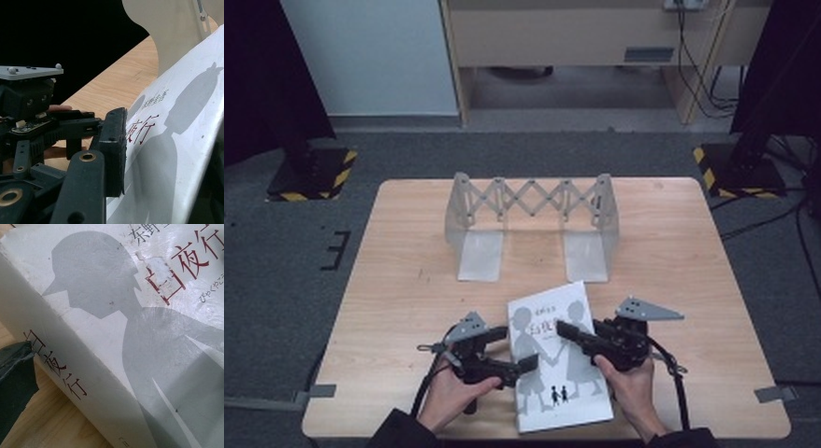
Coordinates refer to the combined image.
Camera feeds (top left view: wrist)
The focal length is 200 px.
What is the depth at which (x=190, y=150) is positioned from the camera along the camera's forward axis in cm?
7.0

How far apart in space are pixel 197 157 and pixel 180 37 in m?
0.344

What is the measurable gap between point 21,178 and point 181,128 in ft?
0.376

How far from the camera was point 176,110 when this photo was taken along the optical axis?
0.318 feet

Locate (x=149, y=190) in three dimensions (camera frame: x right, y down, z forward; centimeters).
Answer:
(1.5, 3.2, 8.2)

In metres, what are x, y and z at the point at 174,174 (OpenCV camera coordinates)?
(0.023, 0.023, 0.071)

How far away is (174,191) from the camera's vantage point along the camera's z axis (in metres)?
0.067

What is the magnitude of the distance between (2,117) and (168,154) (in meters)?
0.169

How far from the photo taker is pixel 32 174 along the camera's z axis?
0.483 feet

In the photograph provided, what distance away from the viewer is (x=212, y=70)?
0.084 meters

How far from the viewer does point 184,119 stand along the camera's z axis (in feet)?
0.281

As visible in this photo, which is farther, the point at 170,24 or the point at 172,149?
the point at 170,24

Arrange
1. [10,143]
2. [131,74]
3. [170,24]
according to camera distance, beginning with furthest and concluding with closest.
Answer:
[131,74]
[170,24]
[10,143]

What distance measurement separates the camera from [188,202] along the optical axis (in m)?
0.059

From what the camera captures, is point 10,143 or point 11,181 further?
point 10,143

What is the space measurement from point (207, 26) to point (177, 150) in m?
0.368

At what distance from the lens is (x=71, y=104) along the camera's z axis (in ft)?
1.633

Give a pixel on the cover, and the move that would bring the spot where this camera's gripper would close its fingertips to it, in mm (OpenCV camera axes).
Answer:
(195, 121), offset (13, -3, -34)
